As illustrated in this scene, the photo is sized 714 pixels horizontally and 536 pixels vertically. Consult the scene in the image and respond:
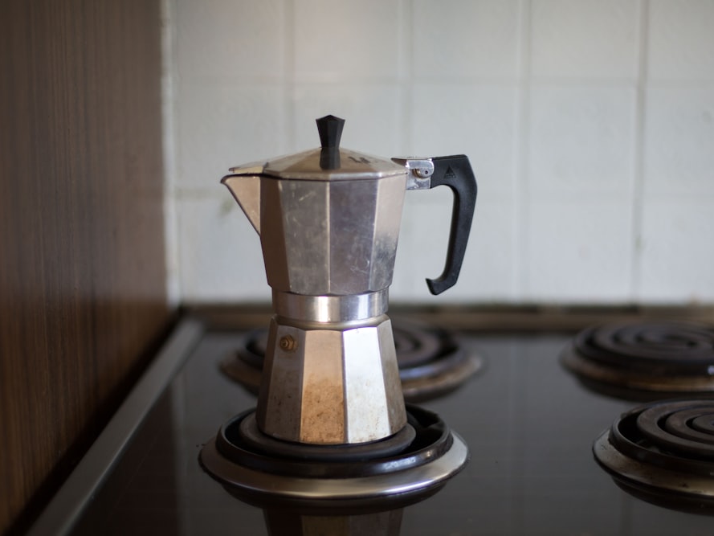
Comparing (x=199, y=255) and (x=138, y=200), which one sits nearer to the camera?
(x=138, y=200)

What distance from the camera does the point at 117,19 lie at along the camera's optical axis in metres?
0.81

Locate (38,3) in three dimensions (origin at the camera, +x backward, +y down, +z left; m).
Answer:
(-0.57, -0.18, 0.22)

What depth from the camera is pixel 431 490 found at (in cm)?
60

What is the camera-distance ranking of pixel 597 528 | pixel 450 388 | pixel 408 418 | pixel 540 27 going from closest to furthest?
1. pixel 597 528
2. pixel 408 418
3. pixel 450 388
4. pixel 540 27

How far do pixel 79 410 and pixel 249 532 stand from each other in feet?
0.70

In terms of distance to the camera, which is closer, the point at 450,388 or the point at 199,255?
the point at 450,388

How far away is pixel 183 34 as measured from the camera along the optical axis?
1017 mm

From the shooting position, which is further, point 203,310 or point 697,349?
point 203,310

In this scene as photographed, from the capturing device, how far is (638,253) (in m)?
1.06

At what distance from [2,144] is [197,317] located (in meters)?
0.58

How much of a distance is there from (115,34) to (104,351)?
299 mm

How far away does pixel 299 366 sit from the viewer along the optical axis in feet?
2.02

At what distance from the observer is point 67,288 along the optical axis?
25.3 inches

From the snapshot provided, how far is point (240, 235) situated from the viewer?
1061mm

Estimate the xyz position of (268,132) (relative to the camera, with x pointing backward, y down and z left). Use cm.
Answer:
(-103, -17, 11)

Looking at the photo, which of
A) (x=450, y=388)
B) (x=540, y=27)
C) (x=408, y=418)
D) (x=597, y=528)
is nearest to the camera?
(x=597, y=528)

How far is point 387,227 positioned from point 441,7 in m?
0.49

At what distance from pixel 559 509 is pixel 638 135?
603 millimetres

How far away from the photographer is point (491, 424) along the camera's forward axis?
74 cm

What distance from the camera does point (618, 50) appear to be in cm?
102

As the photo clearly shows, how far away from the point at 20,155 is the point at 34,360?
0.14 metres

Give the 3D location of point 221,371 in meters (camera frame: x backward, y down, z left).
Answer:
(-0.90, 0.11, 0.14)
